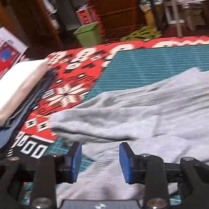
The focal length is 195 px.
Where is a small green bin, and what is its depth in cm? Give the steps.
Location: (89, 33)
Edges: (76, 39), (99, 32)
Size in the image = sqrt((99 - 76)^2 + (39 - 32)^2) = 24 px
Actual size: about 25.5 cm
Distance = focal length * actual size / size in the image = 195 * 25.5 / 24 = 207.2 cm
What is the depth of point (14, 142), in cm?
39.2
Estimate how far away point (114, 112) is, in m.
0.316
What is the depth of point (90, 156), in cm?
28.0
